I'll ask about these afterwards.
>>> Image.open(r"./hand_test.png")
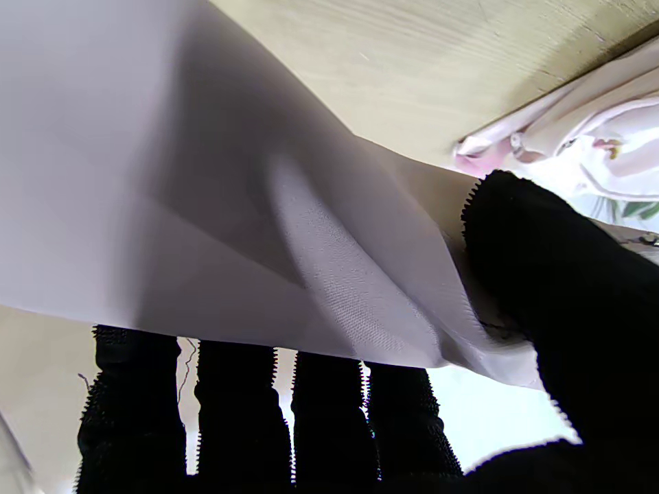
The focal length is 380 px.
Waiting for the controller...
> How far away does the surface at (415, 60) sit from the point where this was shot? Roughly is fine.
About 11 inches
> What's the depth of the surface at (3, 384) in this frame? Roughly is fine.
About 12 inches
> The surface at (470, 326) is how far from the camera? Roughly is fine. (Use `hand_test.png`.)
About 3 inches
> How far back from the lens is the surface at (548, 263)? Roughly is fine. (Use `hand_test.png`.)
About 3 inches
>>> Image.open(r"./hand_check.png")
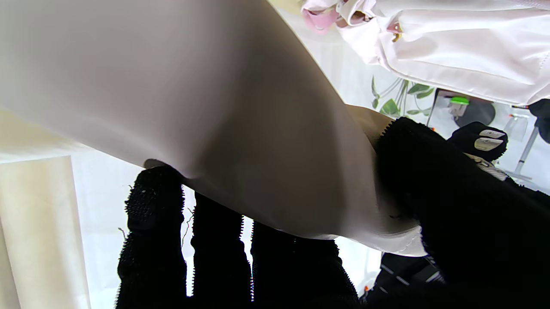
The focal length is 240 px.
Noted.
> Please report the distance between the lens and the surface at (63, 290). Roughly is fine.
About 14 inches
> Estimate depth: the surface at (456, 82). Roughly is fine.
About 17 inches
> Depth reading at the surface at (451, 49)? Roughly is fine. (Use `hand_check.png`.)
About 15 inches
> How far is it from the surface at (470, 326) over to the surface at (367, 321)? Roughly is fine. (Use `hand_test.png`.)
About 1 inch
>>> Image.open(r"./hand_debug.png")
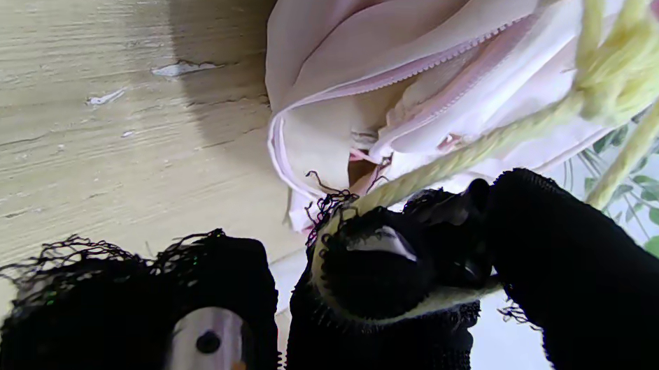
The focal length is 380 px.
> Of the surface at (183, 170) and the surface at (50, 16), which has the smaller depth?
The surface at (50, 16)
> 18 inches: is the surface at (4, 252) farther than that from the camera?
No
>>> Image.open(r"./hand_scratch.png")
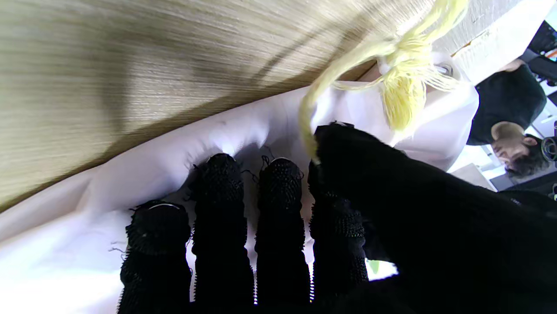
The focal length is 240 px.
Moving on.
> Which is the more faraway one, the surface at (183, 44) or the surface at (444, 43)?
The surface at (444, 43)
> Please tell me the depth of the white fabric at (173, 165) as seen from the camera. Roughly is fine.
About 3 inches
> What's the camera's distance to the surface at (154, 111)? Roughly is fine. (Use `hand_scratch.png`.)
About 3 inches
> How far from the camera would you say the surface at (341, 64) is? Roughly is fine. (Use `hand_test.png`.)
About 10 inches
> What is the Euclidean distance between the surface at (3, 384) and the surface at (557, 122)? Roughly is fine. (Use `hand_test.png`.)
About 21 inches
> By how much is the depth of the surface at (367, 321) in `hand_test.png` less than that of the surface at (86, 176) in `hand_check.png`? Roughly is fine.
11 inches
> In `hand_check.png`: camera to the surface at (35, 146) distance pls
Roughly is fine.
About 12 inches
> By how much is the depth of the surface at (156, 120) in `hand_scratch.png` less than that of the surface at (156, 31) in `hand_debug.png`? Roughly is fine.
2 inches
